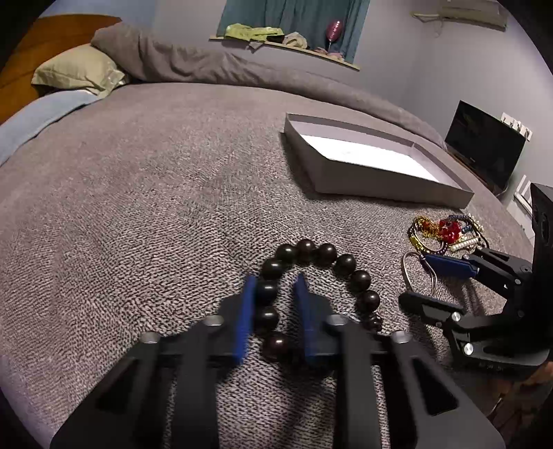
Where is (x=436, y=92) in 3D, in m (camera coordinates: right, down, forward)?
(1.637, -1.406, 1.386)

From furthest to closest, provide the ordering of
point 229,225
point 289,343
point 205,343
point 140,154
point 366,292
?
point 140,154 → point 229,225 → point 366,292 → point 289,343 → point 205,343

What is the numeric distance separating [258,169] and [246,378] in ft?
0.621

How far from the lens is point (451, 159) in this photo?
68.2 cm

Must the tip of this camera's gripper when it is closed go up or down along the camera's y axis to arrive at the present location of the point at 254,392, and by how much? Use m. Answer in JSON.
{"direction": "down", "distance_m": 0.040}

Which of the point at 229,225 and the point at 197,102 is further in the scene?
the point at 197,102

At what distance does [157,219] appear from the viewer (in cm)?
13.7

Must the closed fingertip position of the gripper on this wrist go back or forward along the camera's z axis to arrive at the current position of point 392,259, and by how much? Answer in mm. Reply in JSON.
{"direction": "forward", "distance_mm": 24}

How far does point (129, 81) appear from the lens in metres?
0.600

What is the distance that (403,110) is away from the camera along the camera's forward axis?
805mm

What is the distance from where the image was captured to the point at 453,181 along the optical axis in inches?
10.90

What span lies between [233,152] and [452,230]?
0.273 metres

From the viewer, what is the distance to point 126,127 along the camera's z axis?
260 millimetres

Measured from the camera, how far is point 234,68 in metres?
0.660

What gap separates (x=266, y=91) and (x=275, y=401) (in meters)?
0.840

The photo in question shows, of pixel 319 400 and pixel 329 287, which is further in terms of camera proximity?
pixel 329 287

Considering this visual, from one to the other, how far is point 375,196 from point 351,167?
0.173 feet

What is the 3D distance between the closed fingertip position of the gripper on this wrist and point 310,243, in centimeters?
3.4

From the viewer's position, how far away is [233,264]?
12.4 cm

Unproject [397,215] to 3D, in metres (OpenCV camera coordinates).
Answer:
(0.129, -0.014, 0.204)

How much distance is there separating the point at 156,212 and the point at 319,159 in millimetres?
146

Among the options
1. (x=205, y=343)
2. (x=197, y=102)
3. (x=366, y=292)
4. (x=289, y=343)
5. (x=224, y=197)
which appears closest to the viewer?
(x=205, y=343)

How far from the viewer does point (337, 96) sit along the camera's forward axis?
732 mm

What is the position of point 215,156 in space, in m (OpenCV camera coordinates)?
(-0.069, -0.080, 0.223)

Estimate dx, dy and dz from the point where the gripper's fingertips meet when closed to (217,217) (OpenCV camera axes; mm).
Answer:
(-43, -43, 22)

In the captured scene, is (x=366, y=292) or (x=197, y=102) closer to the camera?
(x=366, y=292)

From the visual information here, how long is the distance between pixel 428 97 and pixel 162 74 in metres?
2.391
